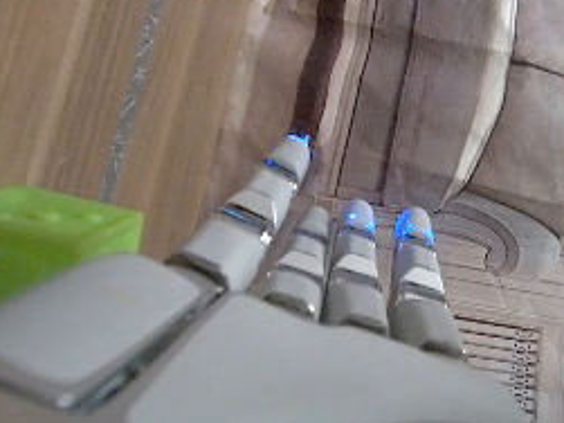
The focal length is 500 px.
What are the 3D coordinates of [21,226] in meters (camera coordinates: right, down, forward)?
(-0.087, 0.005, 0.207)

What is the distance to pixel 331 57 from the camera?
0.576 meters

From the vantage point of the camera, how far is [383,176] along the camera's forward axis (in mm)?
541

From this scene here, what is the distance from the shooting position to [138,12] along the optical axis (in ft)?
1.089

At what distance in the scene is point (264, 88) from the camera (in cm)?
58.8

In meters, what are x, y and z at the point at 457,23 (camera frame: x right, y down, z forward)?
(0.202, -0.201, 0.545)

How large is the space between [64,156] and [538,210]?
482 mm

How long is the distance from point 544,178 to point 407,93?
18.5cm

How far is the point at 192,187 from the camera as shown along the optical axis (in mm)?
531

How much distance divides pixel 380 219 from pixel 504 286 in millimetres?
184

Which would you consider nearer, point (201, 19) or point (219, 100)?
point (201, 19)

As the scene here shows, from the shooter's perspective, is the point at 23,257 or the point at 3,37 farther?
the point at 3,37

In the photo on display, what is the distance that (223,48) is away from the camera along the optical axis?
530 millimetres

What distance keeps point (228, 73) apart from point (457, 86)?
25.0cm

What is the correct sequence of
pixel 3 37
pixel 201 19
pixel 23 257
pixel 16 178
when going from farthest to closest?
pixel 201 19
pixel 16 178
pixel 3 37
pixel 23 257

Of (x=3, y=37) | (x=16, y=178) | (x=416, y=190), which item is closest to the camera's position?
(x=3, y=37)

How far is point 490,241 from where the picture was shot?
57.4 cm

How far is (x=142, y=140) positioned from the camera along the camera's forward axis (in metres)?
0.384

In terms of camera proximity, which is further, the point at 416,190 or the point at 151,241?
the point at 416,190

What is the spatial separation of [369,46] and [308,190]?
0.564 feet

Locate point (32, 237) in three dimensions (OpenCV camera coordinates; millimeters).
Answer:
(-82, 8, 203)

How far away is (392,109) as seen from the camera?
0.546 m

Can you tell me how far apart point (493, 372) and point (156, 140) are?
0.445 m
